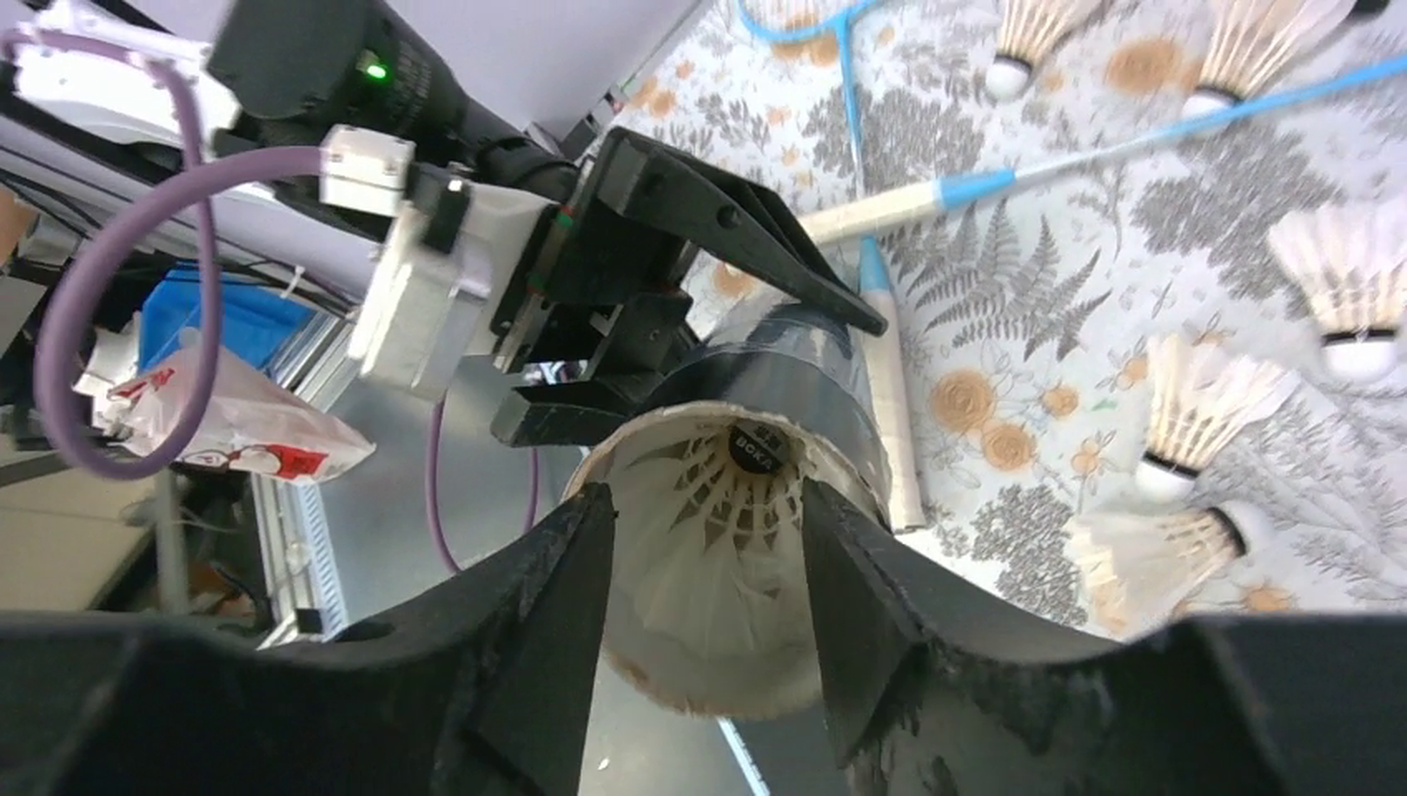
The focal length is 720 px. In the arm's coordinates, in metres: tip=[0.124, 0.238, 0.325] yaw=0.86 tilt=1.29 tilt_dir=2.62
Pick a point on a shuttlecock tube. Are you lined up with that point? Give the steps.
Shuttlecock tube: pixel (774, 385)
Where the gripper would land if lowered straight down: (782, 520)
Gap right in the picture ≈ 0.016 m
Gap up in the picture ≈ 0.021 m
Picture right, in the arm's axes = (cos(yaw), sin(yaw)) = (cos(0.86), sin(0.86)) = (0.652, 0.758)
Picture up, in the arm's axes = (-sin(yaw), cos(yaw)) = (-0.758, 0.652)
Move = gap right · picture right + gap up · picture up = 0.016 · (0.652, 0.758) + 0.021 · (-0.758, 0.652) = (-0.005, 0.026) m
New position = tip + move = (0.124, 0.238) + (-0.005, 0.026) = (0.119, 0.264) m
Distance to move = √((-0.005)² + 0.026²) = 0.026 m
Lined up (within 0.02 m)? 0.026 ≥ 0.02, so no
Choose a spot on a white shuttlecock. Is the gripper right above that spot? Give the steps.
White shuttlecock: pixel (1336, 244)
Where the gripper would land if lowered straight down: (782, 520)
Gap right in the picture ≈ 0.166 m
Gap up in the picture ≈ 0.149 m
Picture right, in the arm's axes = (cos(yaw), sin(yaw)) = (cos(0.86), sin(0.86)) = (0.652, 0.758)
Picture up, in the arm's axes = (-sin(yaw), cos(yaw)) = (-0.758, 0.652)
Move = gap right · picture right + gap up · picture up = 0.166 · (0.652, 0.758) + 0.149 · (-0.758, 0.652) = (-0.005, 0.223) m
New position = tip + move = (0.124, 0.238) + (-0.005, 0.223) = (0.119, 0.461) m
Distance to move = √((-0.005)² + 0.223²) = 0.223 m
Lined up (within 0.02 m)? 0.223 ≥ 0.02, so no
